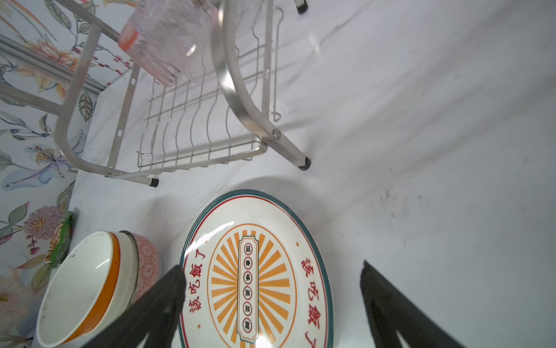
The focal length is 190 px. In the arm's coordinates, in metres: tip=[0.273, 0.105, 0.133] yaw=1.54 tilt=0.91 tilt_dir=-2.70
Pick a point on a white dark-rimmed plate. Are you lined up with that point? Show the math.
White dark-rimmed plate: at (259, 295)
Going straight down, the gripper lands at: (330, 253)
Error right in the picture ≈ -0.079 m
Error up in the picture ≈ -0.042 m
Picture right, in the arm's axes = (cos(yaw), sin(yaw)) = (cos(1.54), sin(1.54)) = (0.031, 1.000)
Picture up, in the arm's axes = (-sin(yaw), cos(yaw)) = (-1.000, 0.031)
Move = error right · picture right + error up · picture up = -0.079 · (0.031, 1.000) + (-0.042) · (-1.000, 0.031) = (0.040, -0.080) m
New position = tip + move = (0.273, 0.105) + (0.040, -0.080) = (0.313, 0.025) m
Length of the move = √(0.040² + (-0.080)²) = 0.089 m
Lined up (within 0.02 m)? 0.089 ≥ 0.02, so no
